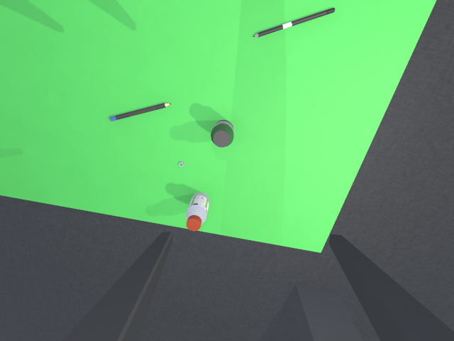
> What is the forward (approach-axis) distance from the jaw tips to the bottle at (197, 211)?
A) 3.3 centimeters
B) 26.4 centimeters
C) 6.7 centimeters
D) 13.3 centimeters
B
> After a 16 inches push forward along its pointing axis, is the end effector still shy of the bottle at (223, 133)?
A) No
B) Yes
A
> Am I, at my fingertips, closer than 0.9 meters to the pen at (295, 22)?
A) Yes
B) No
A
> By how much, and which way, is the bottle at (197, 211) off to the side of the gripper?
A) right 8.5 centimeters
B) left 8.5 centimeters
B
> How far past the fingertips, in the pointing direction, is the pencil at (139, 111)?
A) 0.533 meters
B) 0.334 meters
B
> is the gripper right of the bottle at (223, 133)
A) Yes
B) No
A
